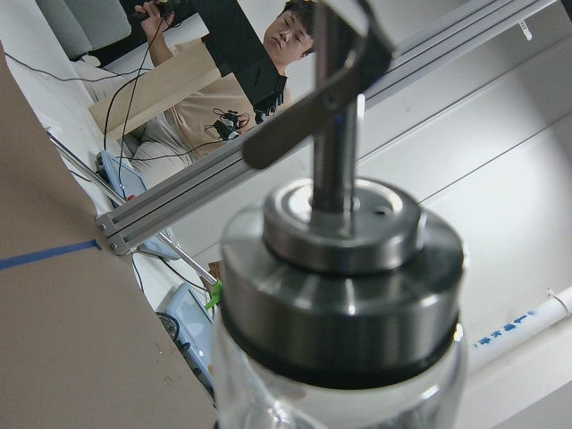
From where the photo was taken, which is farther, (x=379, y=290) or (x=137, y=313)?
(x=137, y=313)

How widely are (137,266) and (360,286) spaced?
2.819 feet

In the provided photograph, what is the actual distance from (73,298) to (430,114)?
97.53 inches

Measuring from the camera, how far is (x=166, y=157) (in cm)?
155.4

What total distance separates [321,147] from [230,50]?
3.852 ft

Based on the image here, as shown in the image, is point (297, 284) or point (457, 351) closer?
point (297, 284)

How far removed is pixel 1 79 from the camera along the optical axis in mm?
592

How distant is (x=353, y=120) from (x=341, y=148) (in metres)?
0.012

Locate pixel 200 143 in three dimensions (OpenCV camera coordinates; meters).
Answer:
(-0.344, -0.278, 1.646)

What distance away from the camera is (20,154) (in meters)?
0.532

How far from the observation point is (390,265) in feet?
0.555

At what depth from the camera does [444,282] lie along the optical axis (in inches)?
6.83

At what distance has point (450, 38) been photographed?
604 millimetres

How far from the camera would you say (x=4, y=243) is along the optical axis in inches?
16.25

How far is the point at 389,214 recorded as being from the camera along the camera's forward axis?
7.17 inches

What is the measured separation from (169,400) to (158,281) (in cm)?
49.6

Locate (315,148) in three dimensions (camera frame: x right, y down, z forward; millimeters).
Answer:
(12, -27, 175)

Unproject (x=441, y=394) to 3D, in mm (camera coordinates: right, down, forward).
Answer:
(101, 119, 270)

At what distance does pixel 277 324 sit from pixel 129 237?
19.78 inches

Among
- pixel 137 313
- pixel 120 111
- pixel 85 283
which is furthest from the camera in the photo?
pixel 120 111

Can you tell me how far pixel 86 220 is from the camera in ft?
1.945

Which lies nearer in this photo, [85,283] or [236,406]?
[236,406]

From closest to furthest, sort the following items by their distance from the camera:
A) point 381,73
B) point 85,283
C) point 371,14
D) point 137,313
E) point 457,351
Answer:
point 381,73
point 457,351
point 371,14
point 85,283
point 137,313
